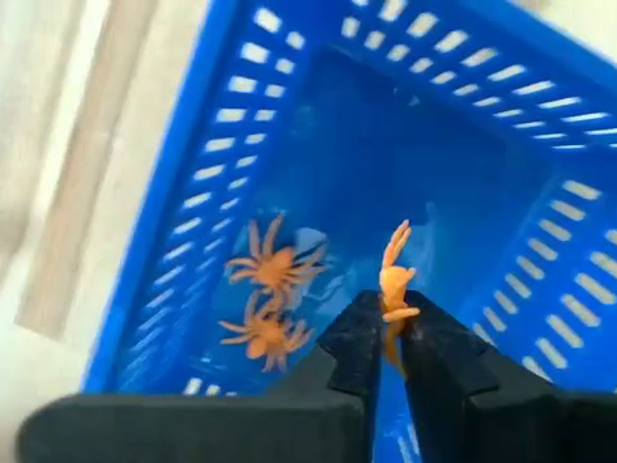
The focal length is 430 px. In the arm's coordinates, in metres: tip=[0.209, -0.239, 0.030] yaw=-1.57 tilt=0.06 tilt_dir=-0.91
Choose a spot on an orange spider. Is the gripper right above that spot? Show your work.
Orange spider: at (275, 338)
Going straight down, the gripper lands at: (378, 258)
Error right in the image: about -0.038 m
Error up in the image: about -0.029 m
Image right, in the arm's axes = (cos(yaw), sin(yaw)) = (cos(-1.57), sin(-1.57)) = (0.001, -1.000)
Image up, in the arm's axes = (-sin(yaw), cos(yaw)) = (1.000, 0.001)
Move = error right * image right + error up * image up = -0.038 * (0.001, -1.000) + (-0.029) * (1.000, 0.001) = (-0.029, 0.038) m
Target = tip + move = (0.209, -0.239) + (-0.029, 0.038) = (0.180, -0.201) m
Distance to move = sqrt((-0.029)^2 + 0.038^2) = 0.048 m
Lined up (within 0.02 m)? 0.048 >= 0.02, so no
